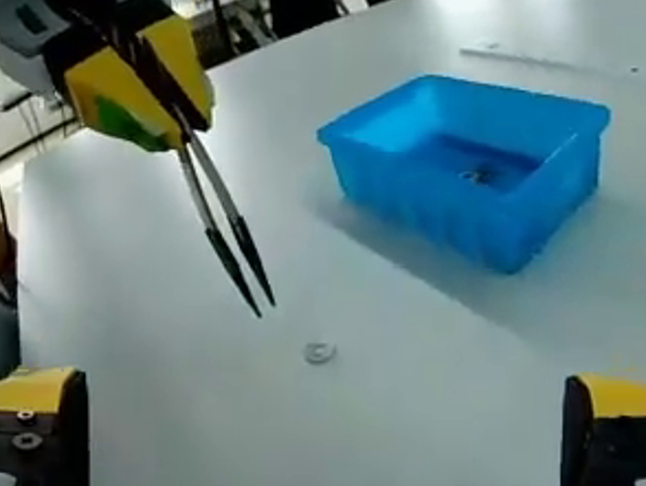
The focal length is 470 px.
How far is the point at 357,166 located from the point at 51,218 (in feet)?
1.174

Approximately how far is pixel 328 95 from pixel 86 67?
41.4cm

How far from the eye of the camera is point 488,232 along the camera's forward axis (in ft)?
0.748

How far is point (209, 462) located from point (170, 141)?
0.141 metres

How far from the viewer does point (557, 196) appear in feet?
0.741

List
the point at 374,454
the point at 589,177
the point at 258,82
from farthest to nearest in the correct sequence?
the point at 258,82
the point at 589,177
the point at 374,454

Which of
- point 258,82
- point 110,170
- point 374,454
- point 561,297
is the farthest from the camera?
point 258,82

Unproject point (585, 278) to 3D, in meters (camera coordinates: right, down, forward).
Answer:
(0.136, 0.023, 0.215)

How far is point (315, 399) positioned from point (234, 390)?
0.142 feet

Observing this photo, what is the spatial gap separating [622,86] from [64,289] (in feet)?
1.740

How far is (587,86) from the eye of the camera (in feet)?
1.247

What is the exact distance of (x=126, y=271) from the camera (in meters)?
0.333

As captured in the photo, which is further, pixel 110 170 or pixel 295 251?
pixel 110 170

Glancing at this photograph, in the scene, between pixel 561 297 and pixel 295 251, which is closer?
pixel 561 297

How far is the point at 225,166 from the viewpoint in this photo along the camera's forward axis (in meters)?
0.440

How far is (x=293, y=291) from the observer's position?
0.272 metres

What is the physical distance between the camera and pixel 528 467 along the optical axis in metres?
0.152

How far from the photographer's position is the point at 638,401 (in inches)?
3.32

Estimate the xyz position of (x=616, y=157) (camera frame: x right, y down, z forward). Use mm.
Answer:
(212, -55, 284)

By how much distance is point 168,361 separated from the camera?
9.81 inches

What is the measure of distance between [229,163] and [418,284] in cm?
25.9

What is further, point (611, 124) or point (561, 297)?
point (611, 124)

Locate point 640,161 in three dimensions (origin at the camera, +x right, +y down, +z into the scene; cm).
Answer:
(22.5, -4.9, 27.0)
